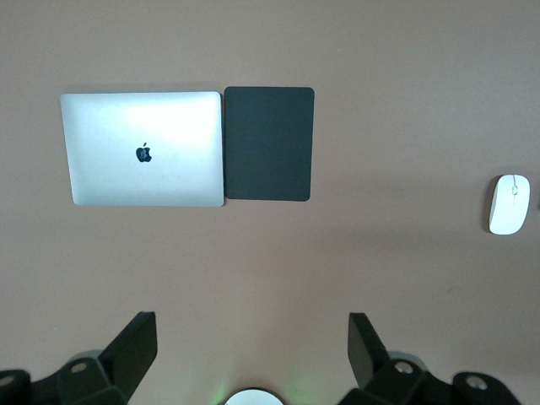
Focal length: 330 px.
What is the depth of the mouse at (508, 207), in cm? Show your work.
Real span: about 11.1 cm
Opposite edges: (505, 233), (514, 174)
Span in the image = sqrt((514 - 505)^2 + (233 - 174)^2) = 60 px
Depth = focal length * real span / span in the image = 330 * 11.1 / 60 = 61.0 cm
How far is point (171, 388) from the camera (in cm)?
72.9
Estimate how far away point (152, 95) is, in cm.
59.4
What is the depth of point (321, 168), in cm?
61.4
